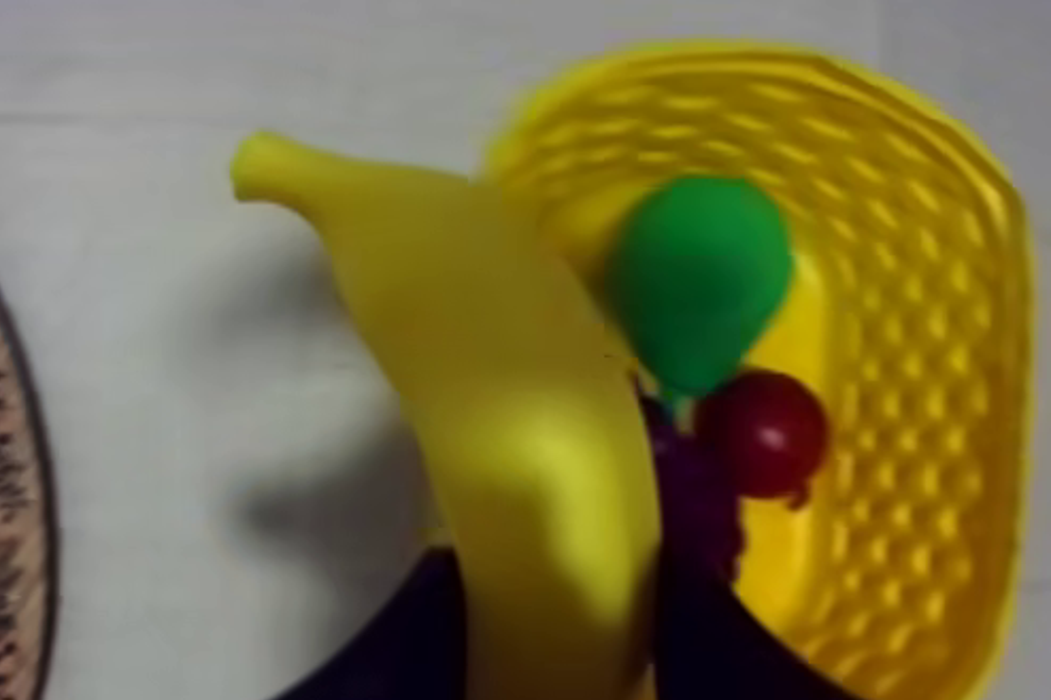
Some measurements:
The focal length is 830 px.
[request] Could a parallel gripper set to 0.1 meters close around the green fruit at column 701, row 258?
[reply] yes
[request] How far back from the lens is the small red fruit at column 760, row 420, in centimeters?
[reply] ~28.0 centimeters
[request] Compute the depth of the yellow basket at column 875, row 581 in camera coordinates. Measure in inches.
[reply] ~11.4 inches
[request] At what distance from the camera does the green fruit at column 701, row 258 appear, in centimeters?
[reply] ~26.1 centimeters
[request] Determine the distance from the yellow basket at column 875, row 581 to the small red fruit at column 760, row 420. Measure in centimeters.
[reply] ~7.8 centimeters
